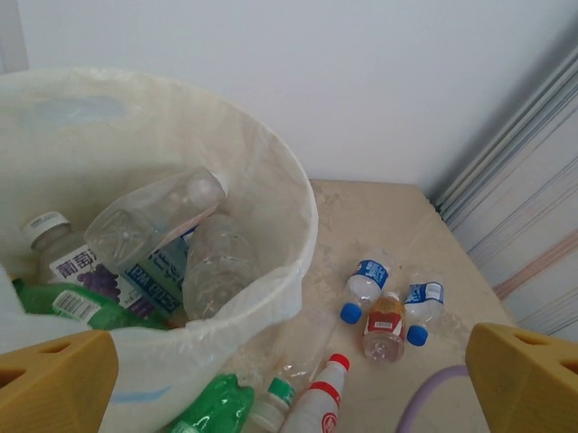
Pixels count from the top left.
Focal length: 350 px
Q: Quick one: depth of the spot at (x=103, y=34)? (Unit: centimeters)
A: 48 centimetres
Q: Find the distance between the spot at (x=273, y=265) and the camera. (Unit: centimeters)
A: 32 centimetres
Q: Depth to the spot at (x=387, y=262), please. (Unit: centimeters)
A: 63 centimetres
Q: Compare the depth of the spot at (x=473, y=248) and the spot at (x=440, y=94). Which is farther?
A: the spot at (x=473, y=248)
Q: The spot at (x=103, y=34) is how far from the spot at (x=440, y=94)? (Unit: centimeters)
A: 63 centimetres
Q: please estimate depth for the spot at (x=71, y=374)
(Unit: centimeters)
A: 8 centimetres
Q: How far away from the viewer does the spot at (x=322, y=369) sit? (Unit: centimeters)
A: 51 centimetres
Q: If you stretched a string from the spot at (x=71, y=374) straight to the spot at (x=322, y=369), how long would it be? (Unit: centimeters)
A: 48 centimetres
